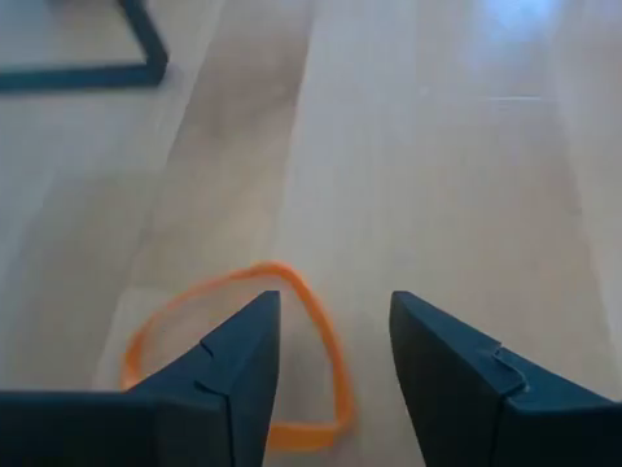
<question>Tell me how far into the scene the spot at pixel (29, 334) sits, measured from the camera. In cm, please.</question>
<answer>13.1 centimetres</answer>
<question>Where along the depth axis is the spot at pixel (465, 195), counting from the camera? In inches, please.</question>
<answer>5.3 inches</answer>
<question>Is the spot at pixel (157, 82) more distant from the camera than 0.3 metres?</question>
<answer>Nope</answer>
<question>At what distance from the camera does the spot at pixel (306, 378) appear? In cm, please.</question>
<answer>11.2 centimetres</answer>
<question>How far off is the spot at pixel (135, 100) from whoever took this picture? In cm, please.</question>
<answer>18.2 centimetres</answer>
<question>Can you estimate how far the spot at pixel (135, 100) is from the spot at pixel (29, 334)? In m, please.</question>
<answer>0.106 metres</answer>
